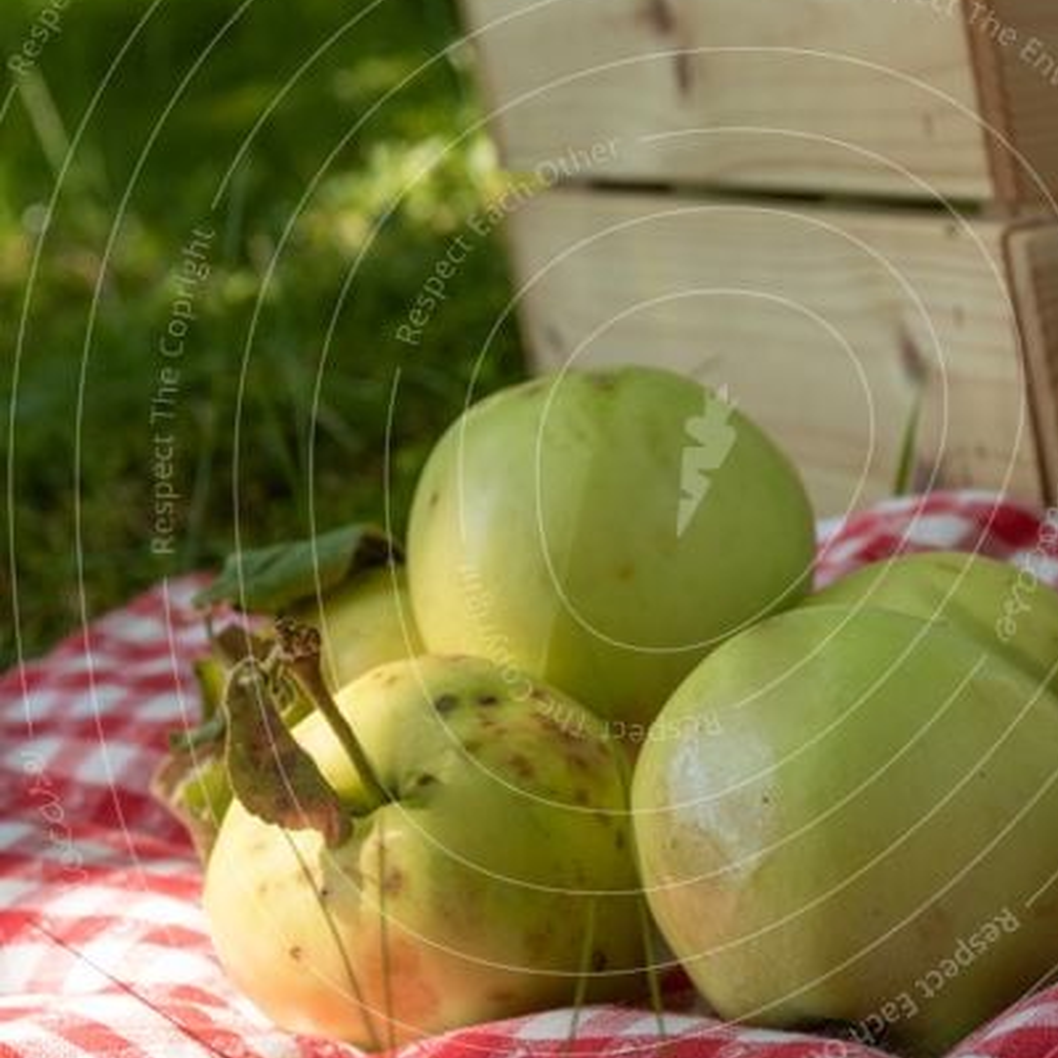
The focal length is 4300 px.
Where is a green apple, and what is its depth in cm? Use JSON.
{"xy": [866, 829], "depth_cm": 71.6}
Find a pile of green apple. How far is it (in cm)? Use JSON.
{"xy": [641, 749], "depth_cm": 77.0}
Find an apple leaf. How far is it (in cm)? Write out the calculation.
Pixel: (297, 569)
Opposite edges: (197, 599), (398, 543)
Size in the image = √((398 − 197)² + (599 − 543)²) = 209 px
Actual size ≈ 4.1 cm
Depth = focal length × actual size ÷ size in the image = 4300 × 4.1 ÷ 209 = 84.4 cm
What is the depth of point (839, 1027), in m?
0.734
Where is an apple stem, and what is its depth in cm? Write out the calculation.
Pixel: (324, 699)
Opposite edges: (281, 620), (384, 805)
Size in the image = √((384 − 281)² + (805 − 620)²) = 212 px
Actual size ≈ 3.7 cm
Depth = focal length × actual size ÷ size in the image = 4300 × 3.7 ÷ 212 = 75.0 cm
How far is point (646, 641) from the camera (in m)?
0.797
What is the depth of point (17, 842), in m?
0.904
